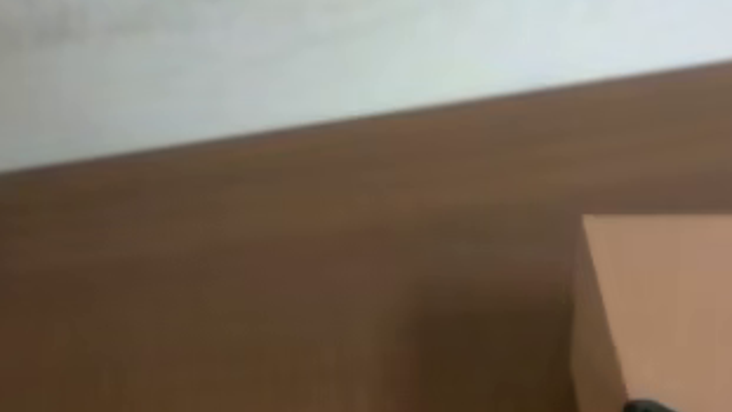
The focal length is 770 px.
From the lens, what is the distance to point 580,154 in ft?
1.987

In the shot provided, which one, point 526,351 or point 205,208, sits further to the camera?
point 205,208

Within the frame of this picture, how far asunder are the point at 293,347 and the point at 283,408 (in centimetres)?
4.5

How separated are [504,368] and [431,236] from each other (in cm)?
12.3

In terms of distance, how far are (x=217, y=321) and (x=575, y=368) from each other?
8.36 inches

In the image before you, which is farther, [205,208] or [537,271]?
[205,208]

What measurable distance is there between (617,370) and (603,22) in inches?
16.46

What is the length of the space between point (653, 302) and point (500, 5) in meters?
0.367

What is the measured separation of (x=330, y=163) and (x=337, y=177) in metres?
0.024

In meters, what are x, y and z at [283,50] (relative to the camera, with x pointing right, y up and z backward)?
(-0.070, 0.131, -0.636)

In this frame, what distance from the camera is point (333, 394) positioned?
1.427 feet

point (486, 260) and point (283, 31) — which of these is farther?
point (283, 31)

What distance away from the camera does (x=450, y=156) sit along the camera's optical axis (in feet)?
2.023

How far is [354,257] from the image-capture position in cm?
52.7

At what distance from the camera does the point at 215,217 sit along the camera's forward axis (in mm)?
576

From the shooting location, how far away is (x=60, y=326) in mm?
490

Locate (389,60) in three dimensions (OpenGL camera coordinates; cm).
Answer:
(1.8, 12.5, -65.6)

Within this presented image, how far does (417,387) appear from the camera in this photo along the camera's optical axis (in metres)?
0.436

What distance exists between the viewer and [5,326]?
0.493 meters

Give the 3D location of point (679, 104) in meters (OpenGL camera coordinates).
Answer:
(0.246, 0.082, -0.650)

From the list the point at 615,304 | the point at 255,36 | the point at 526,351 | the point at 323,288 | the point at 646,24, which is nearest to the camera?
the point at 615,304

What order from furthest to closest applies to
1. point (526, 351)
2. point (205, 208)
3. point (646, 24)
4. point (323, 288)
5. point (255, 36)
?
point (646, 24), point (255, 36), point (205, 208), point (323, 288), point (526, 351)

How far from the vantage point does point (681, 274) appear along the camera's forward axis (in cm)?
35.1
